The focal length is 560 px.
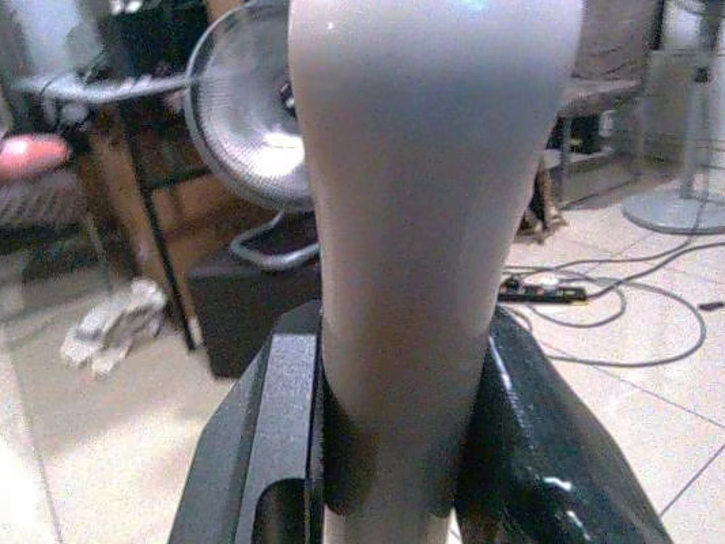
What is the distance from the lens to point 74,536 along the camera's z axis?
0.930 metres

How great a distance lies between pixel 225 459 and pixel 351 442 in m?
0.017

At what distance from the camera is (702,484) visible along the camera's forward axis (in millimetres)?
906

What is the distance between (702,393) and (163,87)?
47.14 inches

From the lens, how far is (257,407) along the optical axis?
2.52 inches

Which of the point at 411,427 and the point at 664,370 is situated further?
the point at 664,370

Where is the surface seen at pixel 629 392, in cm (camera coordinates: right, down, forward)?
(51.3, 23.2, 108.5)

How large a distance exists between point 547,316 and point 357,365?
1.341 meters

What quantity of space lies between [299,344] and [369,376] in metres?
0.013

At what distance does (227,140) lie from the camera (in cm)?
103.4

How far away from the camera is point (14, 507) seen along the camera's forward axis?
0.989 meters

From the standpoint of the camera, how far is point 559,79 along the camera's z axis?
6.1 centimetres

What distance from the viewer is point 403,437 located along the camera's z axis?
2.66 inches

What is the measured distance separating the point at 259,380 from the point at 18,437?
4.388 ft

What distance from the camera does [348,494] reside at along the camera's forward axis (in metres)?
0.076

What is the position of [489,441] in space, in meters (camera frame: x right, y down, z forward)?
(0.015, 0.020, 0.065)

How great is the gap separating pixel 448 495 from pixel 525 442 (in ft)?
0.071

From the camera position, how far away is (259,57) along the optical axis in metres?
1.046

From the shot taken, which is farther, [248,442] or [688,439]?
[688,439]

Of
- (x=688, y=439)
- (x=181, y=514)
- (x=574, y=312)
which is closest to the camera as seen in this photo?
(x=181, y=514)

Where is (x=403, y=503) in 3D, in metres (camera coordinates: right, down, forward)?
(0.005, 0.031, 0.076)

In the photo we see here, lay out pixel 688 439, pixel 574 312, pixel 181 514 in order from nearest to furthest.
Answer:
1. pixel 181 514
2. pixel 688 439
3. pixel 574 312

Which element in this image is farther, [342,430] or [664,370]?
[664,370]
